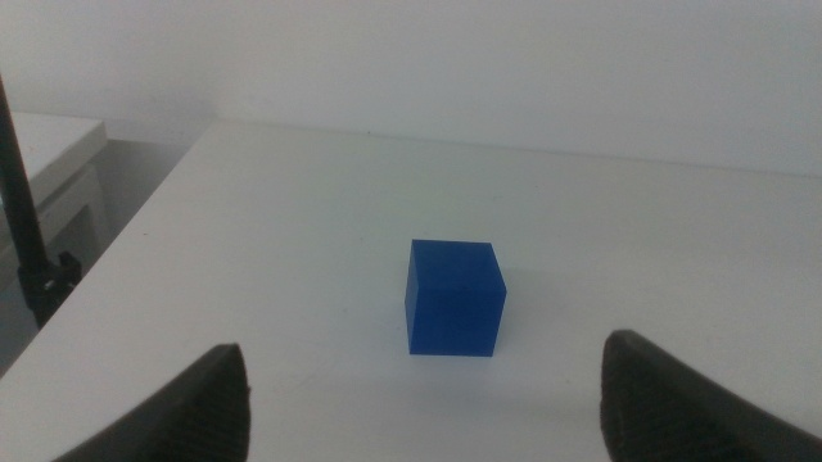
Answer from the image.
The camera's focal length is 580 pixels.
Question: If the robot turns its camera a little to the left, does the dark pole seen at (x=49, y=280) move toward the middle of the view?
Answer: Yes.

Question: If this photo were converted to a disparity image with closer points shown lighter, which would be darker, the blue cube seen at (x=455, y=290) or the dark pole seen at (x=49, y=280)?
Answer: The dark pole.

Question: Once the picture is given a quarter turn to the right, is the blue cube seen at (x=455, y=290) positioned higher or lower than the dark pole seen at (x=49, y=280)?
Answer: Lower.

